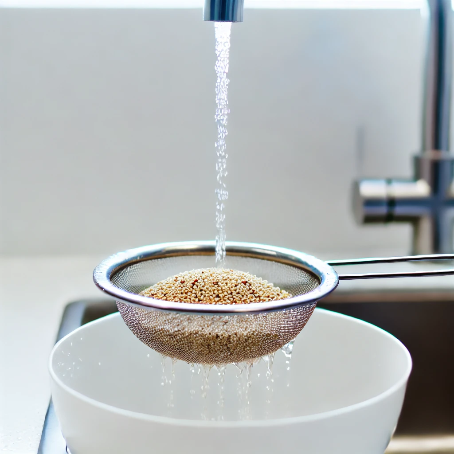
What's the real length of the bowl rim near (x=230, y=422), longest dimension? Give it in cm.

19.7 cm.

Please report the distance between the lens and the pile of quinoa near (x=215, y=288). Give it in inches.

24.8 in.

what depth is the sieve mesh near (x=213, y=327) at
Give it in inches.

23.8 in.

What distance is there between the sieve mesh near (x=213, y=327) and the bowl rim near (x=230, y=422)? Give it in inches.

4.1 in.

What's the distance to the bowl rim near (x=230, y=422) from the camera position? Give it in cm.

51.0 cm.

